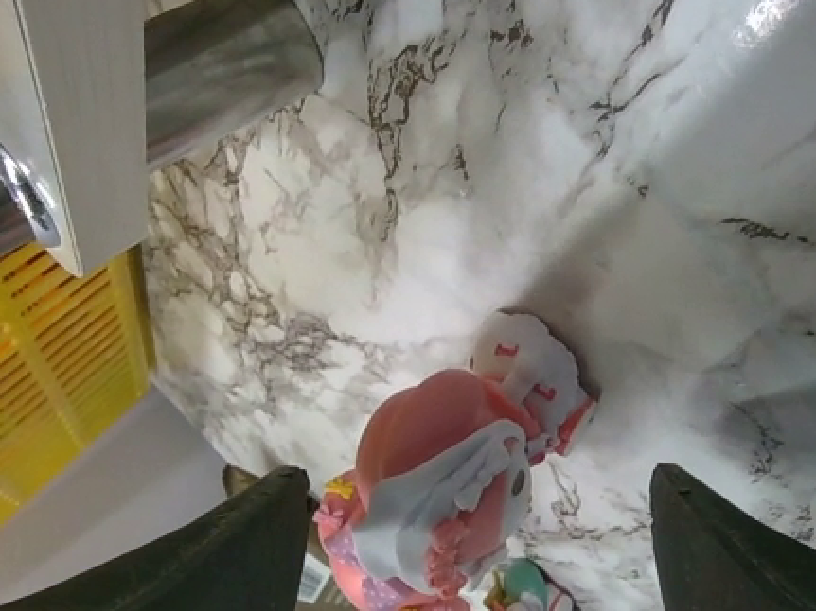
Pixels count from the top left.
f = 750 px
Let's figure out how wide the pink figurine at column 417, row 521 is. I need it in metres.
about 0.038 m
So how far away from us is the pink figurine at column 417, row 521 in this picture? I need it in metres.
about 0.142 m
